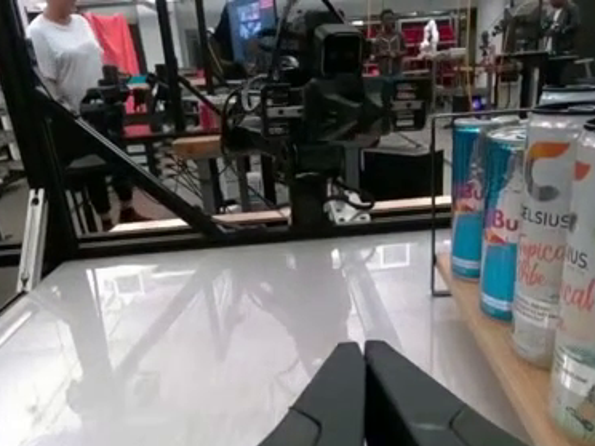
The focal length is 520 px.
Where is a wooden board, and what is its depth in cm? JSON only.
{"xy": [523, 378], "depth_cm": 31.6}
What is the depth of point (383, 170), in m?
2.495
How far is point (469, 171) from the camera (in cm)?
41.9
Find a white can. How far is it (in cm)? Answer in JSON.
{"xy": [559, 119], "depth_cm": 27.5}
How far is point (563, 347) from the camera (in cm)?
25.4
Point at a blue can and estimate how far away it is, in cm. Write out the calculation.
Pixel: (506, 141)
Edge pixels: (499, 318), (507, 128)
Apparent span = sqrt((507 - 499)^2 + (318 - 128)^2) = 190 px
True span ≈ 13.4 cm
Distance from the camera = focal length * true span / apparent span = 520 * 13.4 / 190 = 36.7 cm
